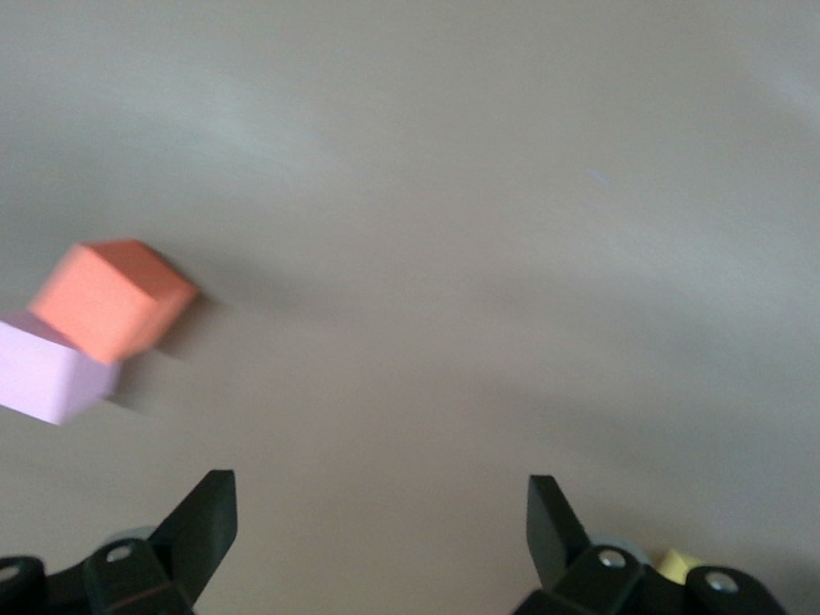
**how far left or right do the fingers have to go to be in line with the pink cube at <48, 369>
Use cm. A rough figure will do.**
To be in line with the pink cube at <48, 369>, the fingertips should slide 24cm left.

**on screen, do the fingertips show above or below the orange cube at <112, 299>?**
In the picture, the fingertips are below the orange cube at <112, 299>.

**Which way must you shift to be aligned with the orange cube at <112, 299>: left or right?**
The side of the gripper that the orange cube at <112, 299> is on is the left.

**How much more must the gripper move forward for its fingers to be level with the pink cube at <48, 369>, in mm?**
Counting only the direction the gripper points, the pink cube at <48, 369> is ahead of the jaw tips by 177mm.

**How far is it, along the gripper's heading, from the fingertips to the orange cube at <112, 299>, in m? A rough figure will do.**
Looking down the gripper's axis, the fingertips are behind the orange cube at <112, 299> by 0.17m.

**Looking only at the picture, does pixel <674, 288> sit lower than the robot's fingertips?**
No.

